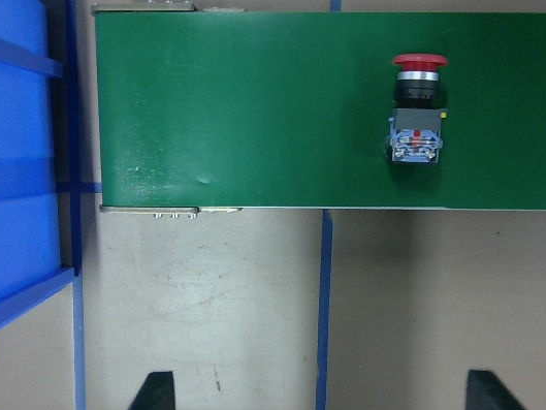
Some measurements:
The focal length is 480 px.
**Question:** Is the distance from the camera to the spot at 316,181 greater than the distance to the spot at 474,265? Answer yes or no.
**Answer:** No

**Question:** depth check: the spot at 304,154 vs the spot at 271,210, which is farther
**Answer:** spot at 271,210

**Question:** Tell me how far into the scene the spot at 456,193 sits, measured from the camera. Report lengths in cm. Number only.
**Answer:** 37.3

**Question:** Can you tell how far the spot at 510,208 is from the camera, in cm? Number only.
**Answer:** 37.2

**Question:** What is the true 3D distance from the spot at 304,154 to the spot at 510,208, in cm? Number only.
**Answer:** 16.7

